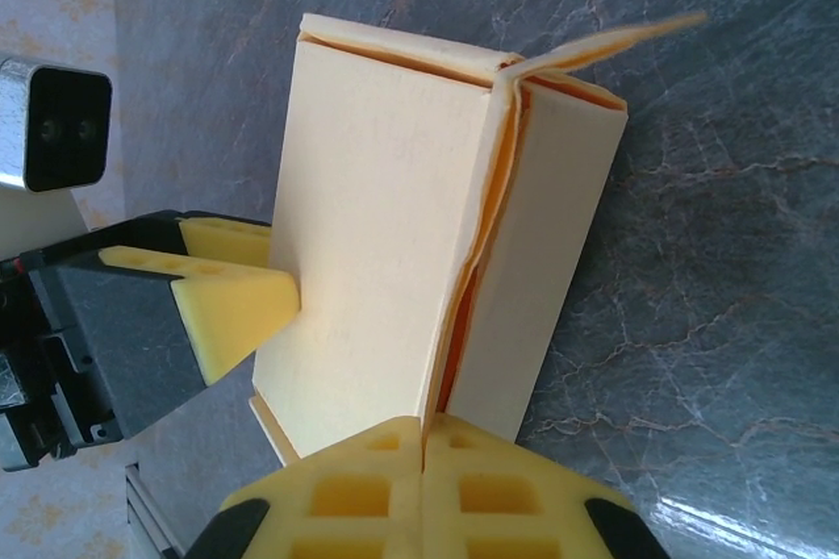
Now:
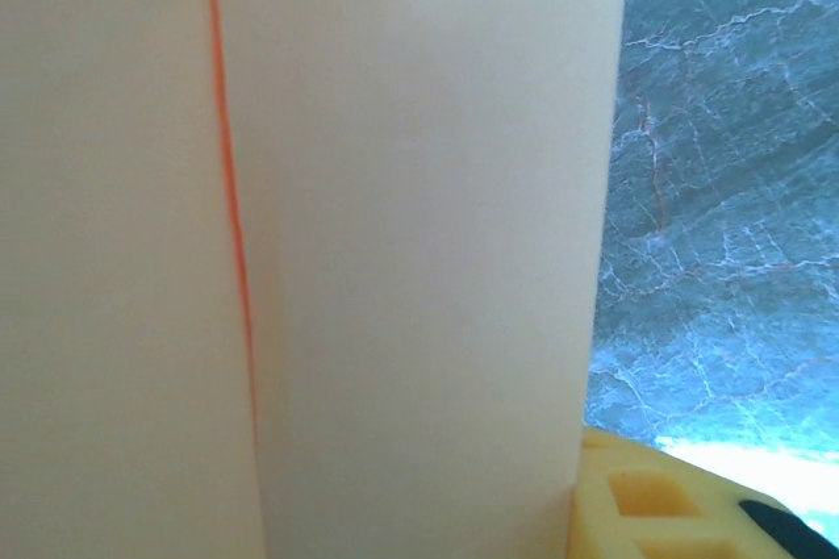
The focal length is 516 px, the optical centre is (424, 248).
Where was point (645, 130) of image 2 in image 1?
[591, 7]
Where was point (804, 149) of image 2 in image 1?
[769, 11]
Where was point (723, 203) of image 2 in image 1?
[667, 91]
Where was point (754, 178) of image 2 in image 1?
[705, 56]
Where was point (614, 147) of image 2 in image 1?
[558, 31]
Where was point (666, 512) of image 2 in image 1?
on the gripper
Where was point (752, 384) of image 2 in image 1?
[675, 329]
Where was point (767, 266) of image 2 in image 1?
[708, 172]
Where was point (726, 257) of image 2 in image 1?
[663, 161]
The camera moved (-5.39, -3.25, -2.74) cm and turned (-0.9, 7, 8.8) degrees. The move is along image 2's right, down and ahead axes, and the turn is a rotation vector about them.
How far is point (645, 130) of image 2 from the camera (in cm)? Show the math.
Same point in image 1: (591, 7)
Lens distortion: small
Without the rotation = (591, 7) rotated by (0.9, -7, -8.8) degrees = (487, -14)
Shift in x = 487 - 645 = -158 px
Pixels from centre = 487 - 424 = 63 px
Depth = (focal length · move right - pixels from centre · move ahead) / shift = (516 · (-5.39) - 63 · (-2.74)) / (-158) = (-2781.24 - (-172.62)) / (-158) = -2608.62 / (-158) = 16.5 cm
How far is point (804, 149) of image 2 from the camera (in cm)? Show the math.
Same point in image 1: (769, 11)
Lens distortion: small
Without the rotation = (769, 11) rotated by (0.9, -7, -8.8) degrees = (649, -26)
Shift in y = -26 - 149 = -175 px
Pixels from centre = -26 - 248 = -274 px
Depth = (focal length · move down - pixels from centre · move ahead) / shift = (516 · (-3.25) - (-274) · (-2.74)) / (-175) = (-1677 - 750.76) / (-175) = -2427.76 / (-175) = 13.9 cm
